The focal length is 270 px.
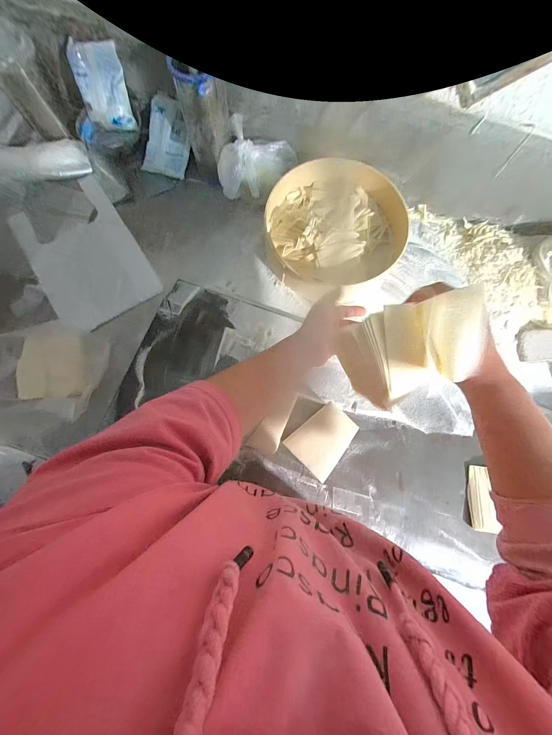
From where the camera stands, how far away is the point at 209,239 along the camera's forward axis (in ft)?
1.971

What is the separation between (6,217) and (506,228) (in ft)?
3.658

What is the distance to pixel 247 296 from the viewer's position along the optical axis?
58.6 cm

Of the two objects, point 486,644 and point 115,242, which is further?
point 115,242

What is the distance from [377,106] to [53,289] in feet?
2.340

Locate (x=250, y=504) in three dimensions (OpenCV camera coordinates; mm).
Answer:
(-22, 122, 239)

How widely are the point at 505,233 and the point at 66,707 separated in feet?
2.879

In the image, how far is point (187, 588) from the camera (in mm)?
135

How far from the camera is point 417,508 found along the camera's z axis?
503 mm

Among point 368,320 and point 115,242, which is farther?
point 115,242

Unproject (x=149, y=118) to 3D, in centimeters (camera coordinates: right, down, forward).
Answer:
(-28.5, -56.3, 60.8)

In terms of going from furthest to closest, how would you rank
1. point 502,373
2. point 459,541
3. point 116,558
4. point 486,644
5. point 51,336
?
point 459,541, point 51,336, point 502,373, point 486,644, point 116,558

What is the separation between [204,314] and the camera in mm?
548

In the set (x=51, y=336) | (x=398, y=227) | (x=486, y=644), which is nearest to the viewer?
(x=486, y=644)

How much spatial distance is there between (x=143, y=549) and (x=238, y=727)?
3.16 inches

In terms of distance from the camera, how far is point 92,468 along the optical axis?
0.608 ft

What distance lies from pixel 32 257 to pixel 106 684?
2.422ft

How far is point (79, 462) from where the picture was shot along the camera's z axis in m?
0.189

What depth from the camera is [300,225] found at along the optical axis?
1.850 ft

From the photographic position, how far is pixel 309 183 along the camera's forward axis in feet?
2.056

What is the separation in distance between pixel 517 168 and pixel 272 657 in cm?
77.6

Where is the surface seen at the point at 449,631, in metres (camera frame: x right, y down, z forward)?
(0.118, 0.180, 0.184)
